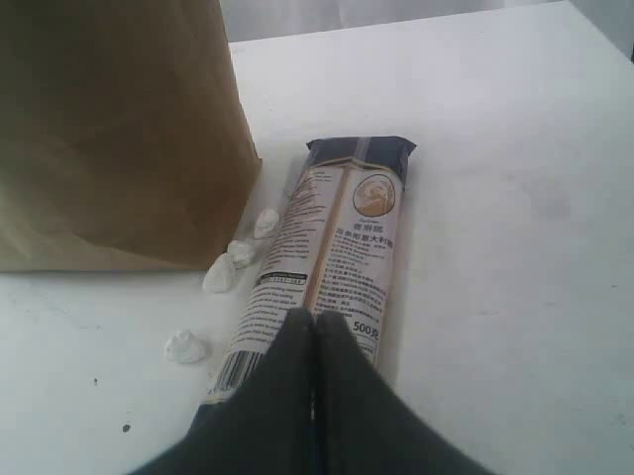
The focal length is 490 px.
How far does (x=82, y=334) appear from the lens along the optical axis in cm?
33.4

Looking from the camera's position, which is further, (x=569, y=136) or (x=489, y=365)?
(x=569, y=136)

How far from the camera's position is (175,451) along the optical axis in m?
0.062

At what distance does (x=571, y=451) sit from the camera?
0.766 ft

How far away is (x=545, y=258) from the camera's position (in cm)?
32.3

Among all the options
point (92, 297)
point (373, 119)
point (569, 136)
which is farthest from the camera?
point (373, 119)

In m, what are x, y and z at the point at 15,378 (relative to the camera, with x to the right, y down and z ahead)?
(-0.192, 0.103, 0.314)

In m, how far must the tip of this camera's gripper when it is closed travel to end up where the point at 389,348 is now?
0.181

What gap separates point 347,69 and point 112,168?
369mm

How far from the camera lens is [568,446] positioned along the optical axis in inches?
9.26

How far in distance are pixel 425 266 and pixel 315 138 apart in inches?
7.80

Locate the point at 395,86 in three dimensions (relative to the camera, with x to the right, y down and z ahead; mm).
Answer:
(86, -142, 533)

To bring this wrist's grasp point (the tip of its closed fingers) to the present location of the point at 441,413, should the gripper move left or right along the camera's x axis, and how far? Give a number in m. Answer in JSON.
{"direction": "right", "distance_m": 0.066}

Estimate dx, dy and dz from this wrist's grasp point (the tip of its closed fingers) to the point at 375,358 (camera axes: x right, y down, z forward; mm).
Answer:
(34, 48, 155)

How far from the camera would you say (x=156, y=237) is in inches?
13.01

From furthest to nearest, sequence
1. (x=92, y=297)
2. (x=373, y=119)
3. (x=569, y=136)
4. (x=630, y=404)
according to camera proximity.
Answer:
(x=373, y=119) → (x=569, y=136) → (x=92, y=297) → (x=630, y=404)

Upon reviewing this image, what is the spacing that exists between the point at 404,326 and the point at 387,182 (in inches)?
4.39

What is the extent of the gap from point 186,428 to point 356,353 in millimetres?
217

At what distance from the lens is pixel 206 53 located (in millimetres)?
308

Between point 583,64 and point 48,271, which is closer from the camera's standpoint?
point 48,271

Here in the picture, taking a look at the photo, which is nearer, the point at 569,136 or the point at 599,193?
the point at 599,193

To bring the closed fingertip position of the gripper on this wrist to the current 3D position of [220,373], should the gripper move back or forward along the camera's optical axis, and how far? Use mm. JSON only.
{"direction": "forward", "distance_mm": 149}

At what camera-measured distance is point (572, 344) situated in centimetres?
27.4

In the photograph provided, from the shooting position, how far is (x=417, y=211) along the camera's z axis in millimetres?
376

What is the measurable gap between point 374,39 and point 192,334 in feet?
1.574

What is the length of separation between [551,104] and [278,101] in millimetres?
277

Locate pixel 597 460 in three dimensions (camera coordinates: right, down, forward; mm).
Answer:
(131, 114, 228)
